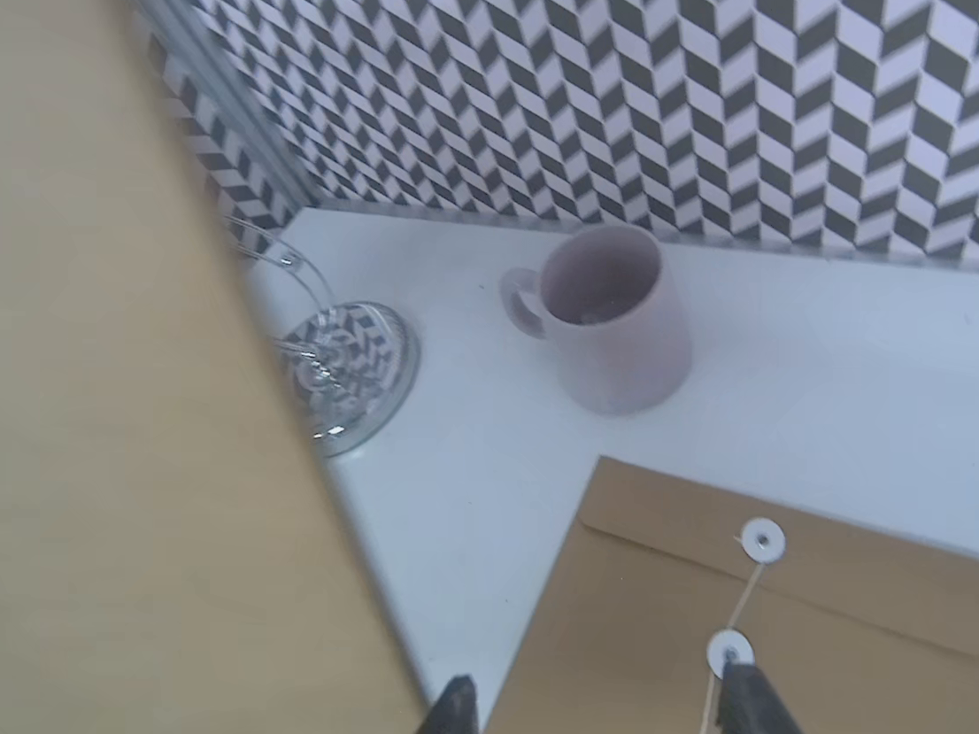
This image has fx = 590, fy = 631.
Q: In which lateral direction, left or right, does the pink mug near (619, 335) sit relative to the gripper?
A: Right for the pink mug near (619, 335).
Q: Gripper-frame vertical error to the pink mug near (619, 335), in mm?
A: Go 68 mm down.
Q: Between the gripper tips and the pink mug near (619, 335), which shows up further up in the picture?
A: In the picture, the pink mug near (619, 335) appears further up.
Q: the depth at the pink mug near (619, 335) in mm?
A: It's about 375 mm away.
